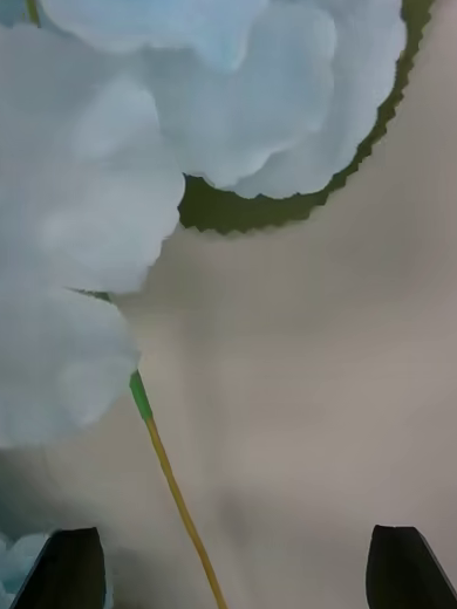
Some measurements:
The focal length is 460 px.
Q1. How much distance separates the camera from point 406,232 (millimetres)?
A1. 143 millimetres

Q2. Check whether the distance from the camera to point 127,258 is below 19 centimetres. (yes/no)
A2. yes

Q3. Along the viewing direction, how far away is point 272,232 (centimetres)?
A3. 15.0 centimetres

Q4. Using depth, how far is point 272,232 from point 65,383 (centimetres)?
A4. 9.0 centimetres

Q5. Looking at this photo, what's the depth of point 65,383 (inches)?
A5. 3.1 inches

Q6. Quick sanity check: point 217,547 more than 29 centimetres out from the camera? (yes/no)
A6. no

